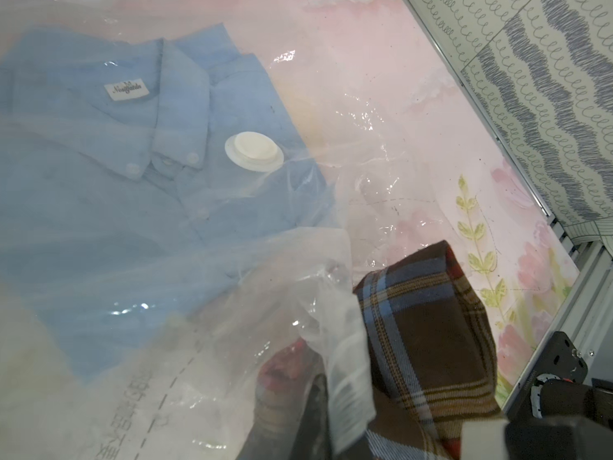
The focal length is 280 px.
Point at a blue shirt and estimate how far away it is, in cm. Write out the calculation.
Pixel: (99, 198)
Opposite edges: (24, 36), (205, 302)
Apparent size = √((205 − 24)² + (302 − 36)²) = 322 px
True size ≈ 29.2 cm
Depth = focal length × true size / apparent size = 280 × 29.2 / 322 = 25.4 cm
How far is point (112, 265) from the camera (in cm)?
24.6
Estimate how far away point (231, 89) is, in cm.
32.1
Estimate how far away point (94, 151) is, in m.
0.260
